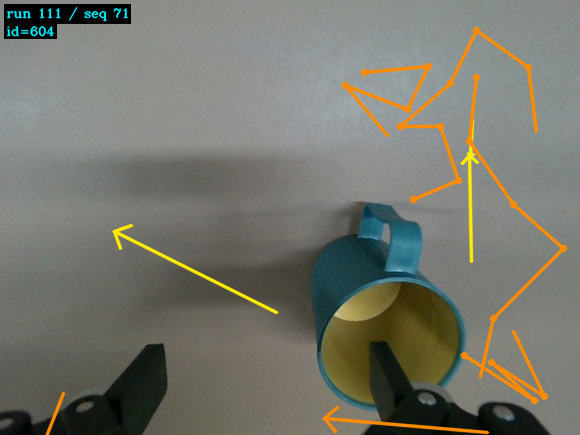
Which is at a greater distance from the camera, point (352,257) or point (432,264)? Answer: point (432,264)
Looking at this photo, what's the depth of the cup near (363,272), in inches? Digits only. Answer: 7.7
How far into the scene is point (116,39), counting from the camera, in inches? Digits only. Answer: 9.1
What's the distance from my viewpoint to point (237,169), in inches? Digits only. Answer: 10.0
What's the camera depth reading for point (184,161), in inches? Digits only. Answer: 9.9
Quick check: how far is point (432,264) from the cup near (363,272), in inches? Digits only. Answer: 4.0
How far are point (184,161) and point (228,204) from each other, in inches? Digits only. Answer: 1.7
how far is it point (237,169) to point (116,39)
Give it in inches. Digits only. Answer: 4.6
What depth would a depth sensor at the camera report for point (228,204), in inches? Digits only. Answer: 10.2
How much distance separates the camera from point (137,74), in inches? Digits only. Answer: 9.3
